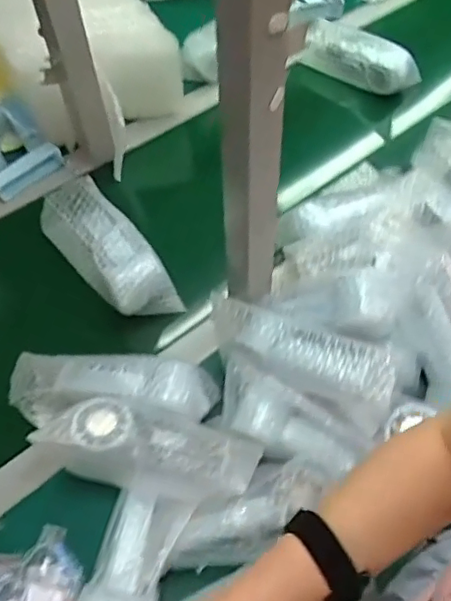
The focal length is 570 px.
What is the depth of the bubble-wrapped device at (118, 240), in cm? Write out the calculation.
Edge pixels: (63, 184), (177, 313)
Actual size ~ 21.4 cm
Size in pixels = sqrt((177 - 63)**2 + (313 - 184)**2) = 172 px
Distance from the camera = focal length * actual size / size in pixels = 570 * 21.4 / 172 = 70.9 cm
